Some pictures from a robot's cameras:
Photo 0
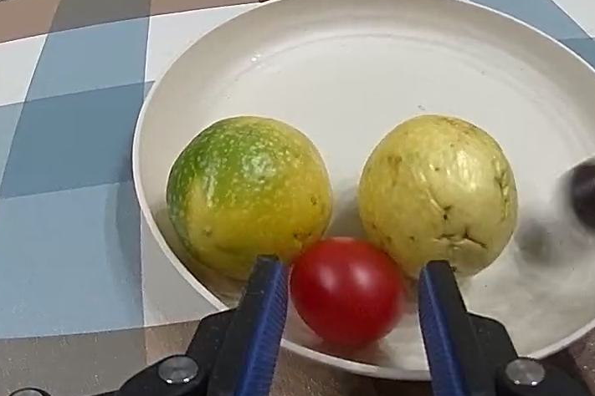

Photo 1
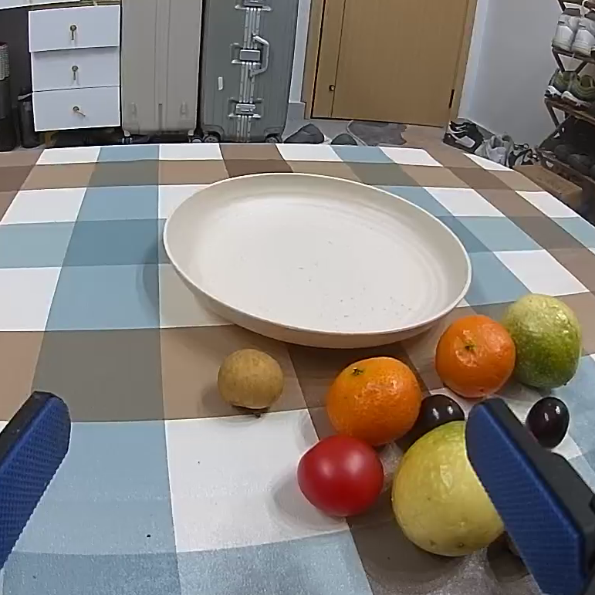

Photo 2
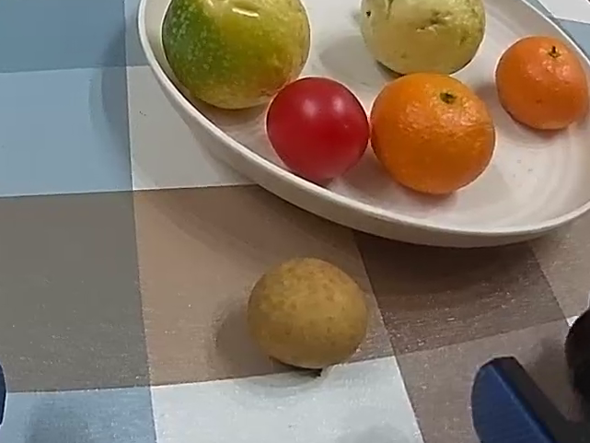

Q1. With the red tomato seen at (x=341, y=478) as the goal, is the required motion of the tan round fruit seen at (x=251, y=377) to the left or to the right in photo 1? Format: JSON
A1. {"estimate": "right"}

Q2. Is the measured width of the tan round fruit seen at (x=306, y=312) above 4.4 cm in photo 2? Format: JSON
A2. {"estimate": false}

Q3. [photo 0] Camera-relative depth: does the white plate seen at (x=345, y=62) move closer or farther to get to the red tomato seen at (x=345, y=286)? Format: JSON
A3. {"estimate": "closer"}

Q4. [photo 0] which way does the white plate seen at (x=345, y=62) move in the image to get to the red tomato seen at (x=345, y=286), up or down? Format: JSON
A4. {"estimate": "down"}

